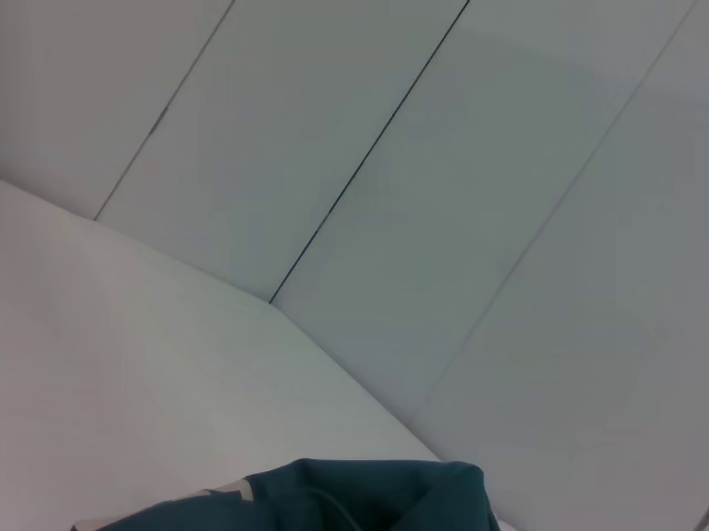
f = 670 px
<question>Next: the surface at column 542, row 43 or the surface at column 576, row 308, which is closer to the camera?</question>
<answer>The surface at column 576, row 308</answer>
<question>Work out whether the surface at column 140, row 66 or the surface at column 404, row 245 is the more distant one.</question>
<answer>The surface at column 404, row 245</answer>
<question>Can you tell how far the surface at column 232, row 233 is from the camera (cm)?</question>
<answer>114.8 cm</answer>
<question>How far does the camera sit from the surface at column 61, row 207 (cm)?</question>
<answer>94.5 cm</answer>
